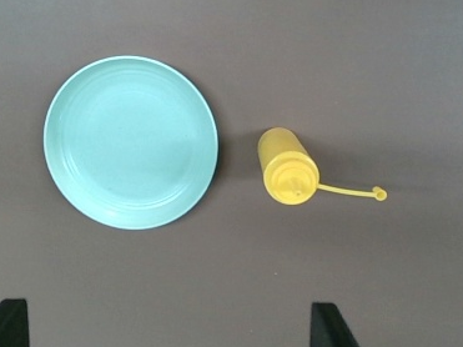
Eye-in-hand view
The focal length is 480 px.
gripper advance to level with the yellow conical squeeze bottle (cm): 24.4
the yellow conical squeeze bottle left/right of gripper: right
